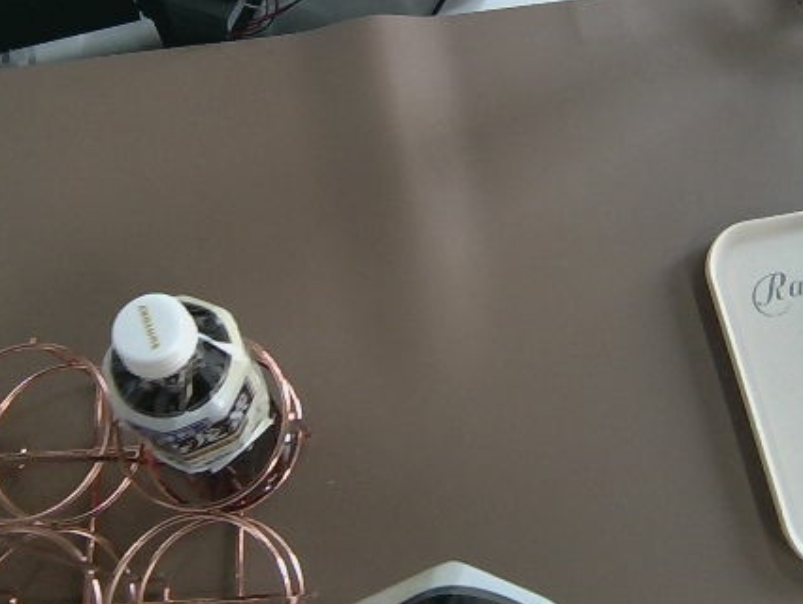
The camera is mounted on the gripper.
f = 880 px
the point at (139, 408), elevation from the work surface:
17.8 centimetres
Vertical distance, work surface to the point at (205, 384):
16.8 centimetres
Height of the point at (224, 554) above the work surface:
0.0 centimetres
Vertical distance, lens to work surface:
56.4 centimetres
